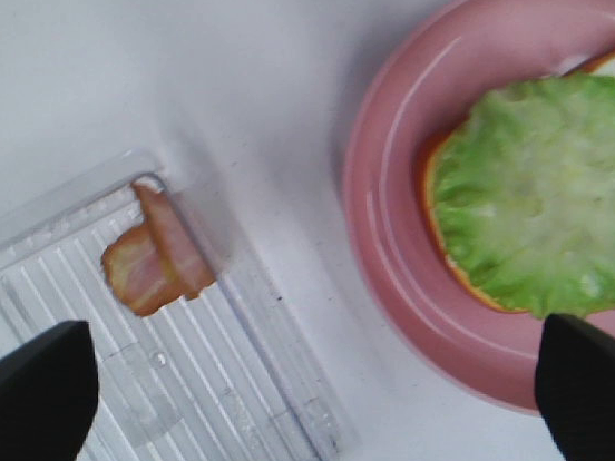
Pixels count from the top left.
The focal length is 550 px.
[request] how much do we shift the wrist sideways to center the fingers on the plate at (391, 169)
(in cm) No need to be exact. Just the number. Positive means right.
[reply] 4
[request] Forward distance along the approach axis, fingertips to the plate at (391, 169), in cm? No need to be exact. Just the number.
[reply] 16
